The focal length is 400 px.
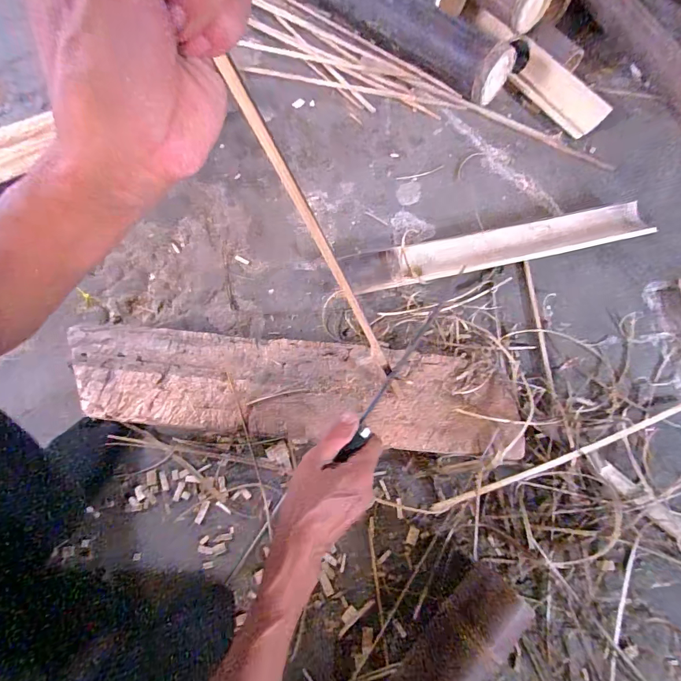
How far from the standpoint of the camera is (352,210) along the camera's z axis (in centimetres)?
63.5

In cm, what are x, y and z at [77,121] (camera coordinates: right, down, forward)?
(-10.4, -8.7, 15.9)

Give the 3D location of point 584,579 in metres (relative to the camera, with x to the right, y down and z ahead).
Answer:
(0.278, 0.272, 0.458)

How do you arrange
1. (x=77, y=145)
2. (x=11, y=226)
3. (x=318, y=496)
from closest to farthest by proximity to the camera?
(x=77, y=145)
(x=11, y=226)
(x=318, y=496)

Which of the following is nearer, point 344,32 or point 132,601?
point 132,601

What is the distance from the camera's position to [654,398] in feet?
1.715

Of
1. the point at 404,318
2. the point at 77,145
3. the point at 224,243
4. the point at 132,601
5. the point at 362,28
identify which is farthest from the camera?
the point at 362,28

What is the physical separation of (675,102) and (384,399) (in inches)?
28.65

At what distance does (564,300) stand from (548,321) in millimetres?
42

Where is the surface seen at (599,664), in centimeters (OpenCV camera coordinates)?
(27.9, 34.9, 43.3)

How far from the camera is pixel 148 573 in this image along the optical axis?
0.462 metres

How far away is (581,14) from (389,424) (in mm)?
783

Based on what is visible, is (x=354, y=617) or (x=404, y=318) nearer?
(x=354, y=617)

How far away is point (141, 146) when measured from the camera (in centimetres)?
17.0

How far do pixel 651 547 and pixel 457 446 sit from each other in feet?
0.813

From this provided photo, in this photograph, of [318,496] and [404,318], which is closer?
[318,496]

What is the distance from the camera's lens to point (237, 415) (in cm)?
47.5

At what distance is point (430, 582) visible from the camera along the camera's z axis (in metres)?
0.446

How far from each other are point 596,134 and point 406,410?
57.9 centimetres

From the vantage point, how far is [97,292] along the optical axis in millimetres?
594

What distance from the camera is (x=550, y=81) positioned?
2.162 ft

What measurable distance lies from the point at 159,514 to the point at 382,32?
848mm

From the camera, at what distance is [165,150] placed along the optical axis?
0.572ft
